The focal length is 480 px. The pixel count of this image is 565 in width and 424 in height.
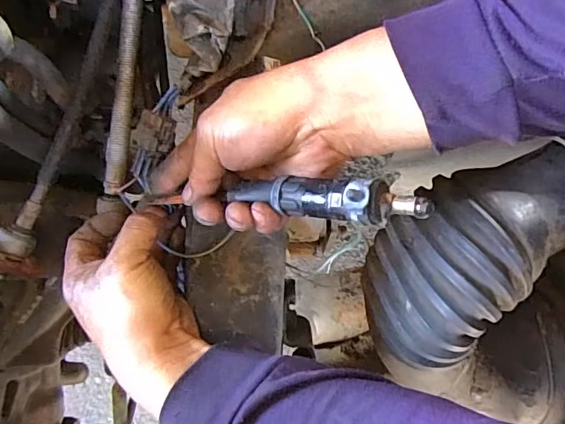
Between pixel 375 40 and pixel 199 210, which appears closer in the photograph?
pixel 375 40

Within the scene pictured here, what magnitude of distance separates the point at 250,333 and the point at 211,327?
0.028m

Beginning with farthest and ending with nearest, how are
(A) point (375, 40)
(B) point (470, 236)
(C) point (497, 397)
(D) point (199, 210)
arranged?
(C) point (497, 397) > (B) point (470, 236) > (D) point (199, 210) > (A) point (375, 40)

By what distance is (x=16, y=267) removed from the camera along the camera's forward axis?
360 millimetres

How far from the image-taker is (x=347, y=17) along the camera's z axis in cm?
32.5

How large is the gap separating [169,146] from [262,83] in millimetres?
108

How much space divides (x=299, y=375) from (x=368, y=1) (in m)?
0.242

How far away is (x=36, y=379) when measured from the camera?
1.959ft

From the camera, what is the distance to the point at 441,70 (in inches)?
9.36

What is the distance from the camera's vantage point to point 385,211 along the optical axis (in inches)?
9.98

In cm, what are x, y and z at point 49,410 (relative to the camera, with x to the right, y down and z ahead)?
(-29.8, 25.3, 61.5)

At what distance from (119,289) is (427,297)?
21.1 centimetres

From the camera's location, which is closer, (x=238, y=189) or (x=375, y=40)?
(x=375, y=40)

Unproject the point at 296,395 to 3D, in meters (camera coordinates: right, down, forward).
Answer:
(0.008, 0.104, 0.274)

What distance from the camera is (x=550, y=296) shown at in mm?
425

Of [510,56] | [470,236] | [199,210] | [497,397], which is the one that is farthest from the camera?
[497,397]

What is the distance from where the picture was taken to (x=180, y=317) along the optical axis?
1.057 ft

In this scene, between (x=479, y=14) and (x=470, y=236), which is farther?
(x=470, y=236)

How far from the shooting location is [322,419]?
262 mm

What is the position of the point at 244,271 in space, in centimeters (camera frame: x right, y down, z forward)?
(-2.8, 4.4, 35.6)

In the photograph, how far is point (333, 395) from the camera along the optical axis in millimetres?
273

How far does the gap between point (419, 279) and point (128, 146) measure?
0.888 feet

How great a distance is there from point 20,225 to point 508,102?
0.346 m
